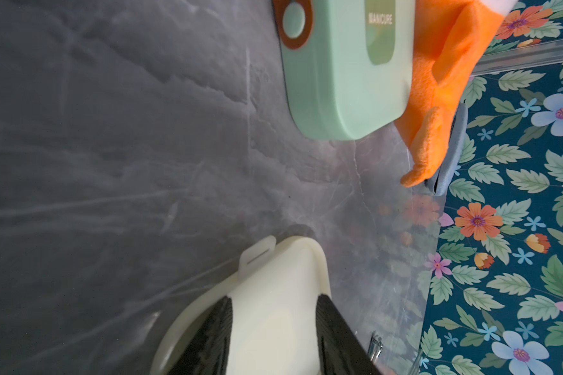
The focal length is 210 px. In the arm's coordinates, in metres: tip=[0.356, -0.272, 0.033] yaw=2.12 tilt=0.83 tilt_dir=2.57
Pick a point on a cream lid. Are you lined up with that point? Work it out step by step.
Cream lid: at (279, 273)
Spot straight below the gripper: (254, 288)
Offset right in the picture ≈ 0.017 m
Offset up in the picture ≈ 0.000 m
Picture right, in the arm's axes = (cos(yaw), sin(yaw)) = (cos(2.12), sin(2.12)) = (-0.522, 0.853)
Picture up, in the arm's axes = (-sin(yaw), cos(yaw)) = (-0.853, -0.522)
Move = offset right × picture right + offset up × picture up = 0.017 × (-0.522, 0.853) + 0.000 × (-0.853, -0.522) = (-0.009, 0.015) m
Target = tip + move = (0.356, -0.272) + (-0.009, 0.015) = (0.347, -0.257) m
Distance to move = √((-0.009)² + 0.015²) = 0.017 m
Lined up (within 0.02 m)? 0.017 < 0.02, so yes
